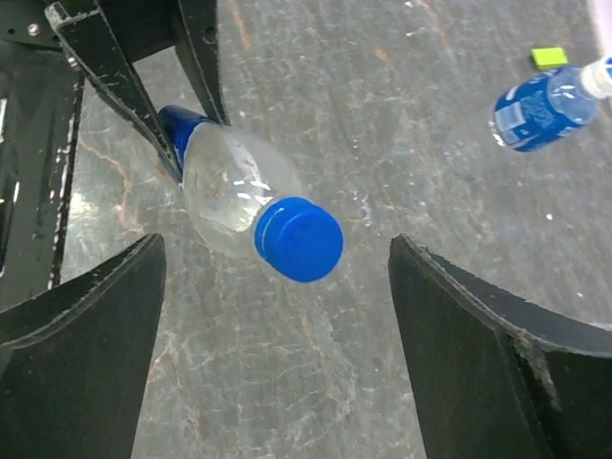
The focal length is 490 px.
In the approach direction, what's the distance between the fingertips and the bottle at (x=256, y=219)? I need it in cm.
It's 4.0 centimeters.
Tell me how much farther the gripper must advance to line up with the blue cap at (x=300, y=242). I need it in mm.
19 millimeters in the pointing direction.
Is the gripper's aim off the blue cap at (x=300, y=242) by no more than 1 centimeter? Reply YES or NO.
NO.
